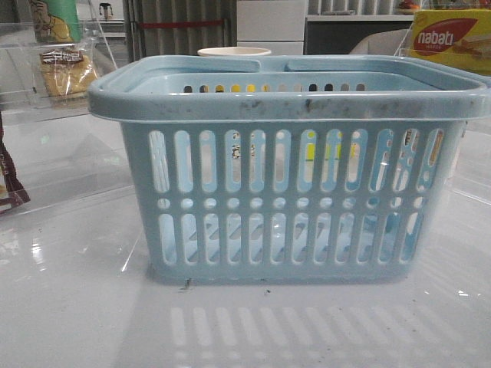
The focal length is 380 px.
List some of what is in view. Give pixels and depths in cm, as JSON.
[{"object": "yellow nabati wafer box", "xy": [459, 37], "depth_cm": 58.6}, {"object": "grey sofa chair", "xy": [388, 42], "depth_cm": 162.5}, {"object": "green yellow cartoon can", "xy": [53, 21], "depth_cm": 57.1}, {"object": "clear acrylic display shelf", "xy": [463, 48], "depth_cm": 58.4}, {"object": "orange corn snack box", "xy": [434, 152], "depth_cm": 29.3}]
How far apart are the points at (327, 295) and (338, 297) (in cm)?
1.0
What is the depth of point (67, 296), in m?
0.340
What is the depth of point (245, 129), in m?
0.281
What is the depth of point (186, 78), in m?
0.457
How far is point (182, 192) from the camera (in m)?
0.306
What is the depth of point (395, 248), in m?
0.333
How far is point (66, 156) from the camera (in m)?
0.673
